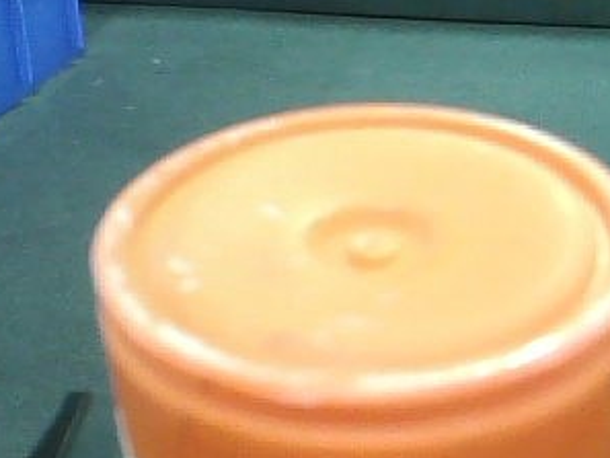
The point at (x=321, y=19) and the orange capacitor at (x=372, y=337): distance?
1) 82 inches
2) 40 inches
2)
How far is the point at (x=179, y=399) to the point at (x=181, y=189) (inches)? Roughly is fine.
1 inch.
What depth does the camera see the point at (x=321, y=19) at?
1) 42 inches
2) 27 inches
1)
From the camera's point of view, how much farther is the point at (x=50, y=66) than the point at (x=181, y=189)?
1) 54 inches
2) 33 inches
2)
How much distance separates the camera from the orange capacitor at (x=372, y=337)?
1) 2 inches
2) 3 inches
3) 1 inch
2)
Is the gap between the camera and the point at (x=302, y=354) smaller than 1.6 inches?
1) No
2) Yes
1)
